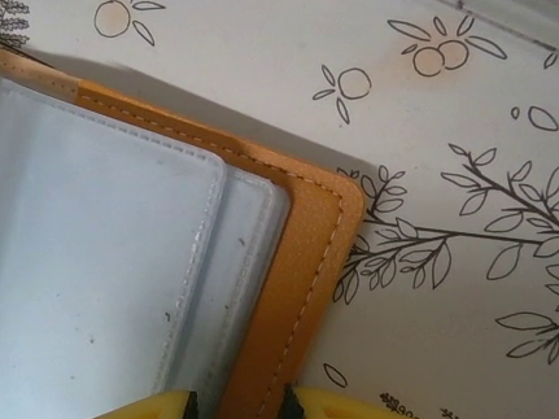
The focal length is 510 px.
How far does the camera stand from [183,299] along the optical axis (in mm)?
86

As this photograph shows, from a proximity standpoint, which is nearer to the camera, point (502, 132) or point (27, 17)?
point (502, 132)

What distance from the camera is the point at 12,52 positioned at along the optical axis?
106 mm

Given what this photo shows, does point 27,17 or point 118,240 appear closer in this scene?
point 118,240

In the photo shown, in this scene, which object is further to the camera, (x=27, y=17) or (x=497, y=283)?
(x=27, y=17)

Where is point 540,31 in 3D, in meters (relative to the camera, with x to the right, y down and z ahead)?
(0.041, -0.028, 0.085)

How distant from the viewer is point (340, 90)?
0.092 meters

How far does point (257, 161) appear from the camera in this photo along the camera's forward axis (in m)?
0.090

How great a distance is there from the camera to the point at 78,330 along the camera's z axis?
0.296 feet

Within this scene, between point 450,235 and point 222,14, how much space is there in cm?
5.9

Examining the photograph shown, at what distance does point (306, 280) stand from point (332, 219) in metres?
0.011

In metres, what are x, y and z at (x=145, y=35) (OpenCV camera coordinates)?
(-0.027, -0.035, 0.101)

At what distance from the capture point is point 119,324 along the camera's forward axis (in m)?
0.089

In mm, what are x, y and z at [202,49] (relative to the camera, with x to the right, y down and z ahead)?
(-15, -31, 98)

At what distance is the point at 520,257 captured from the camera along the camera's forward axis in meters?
0.086

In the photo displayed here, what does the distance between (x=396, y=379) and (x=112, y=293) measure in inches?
2.07

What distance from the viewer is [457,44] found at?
8.8 centimetres

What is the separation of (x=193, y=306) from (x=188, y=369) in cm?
1.2

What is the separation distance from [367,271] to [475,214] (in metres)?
0.020

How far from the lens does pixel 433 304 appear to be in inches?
3.50
